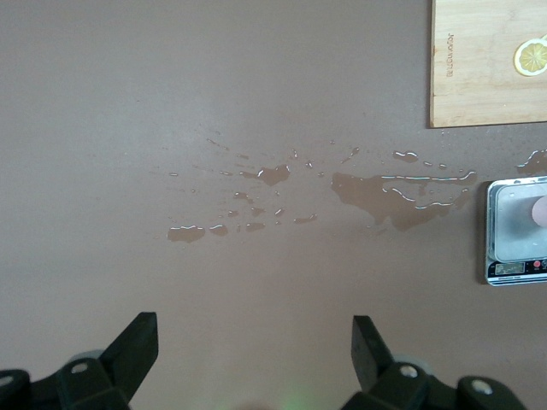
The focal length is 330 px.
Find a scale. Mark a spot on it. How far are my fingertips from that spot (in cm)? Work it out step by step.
Where the fingertips would meet: pixel (255, 333), depth: about 16.4 cm
Scale: pixel (513, 231), depth: about 59.1 cm
Ahead = object depth - fingertip depth = 59.1 - 16.4 = 42.7 cm
Right of the fingertips: about 43.7 cm
Down from the fingertips: about -2.0 cm
Distance = sqrt(ahead^2 + right^2 + down^2) = sqrt(42.7^2 + 43.7^2 + (-2.0)^2) = 61.1 cm
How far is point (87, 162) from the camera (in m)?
0.618
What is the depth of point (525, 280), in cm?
62.9
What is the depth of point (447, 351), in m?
0.681
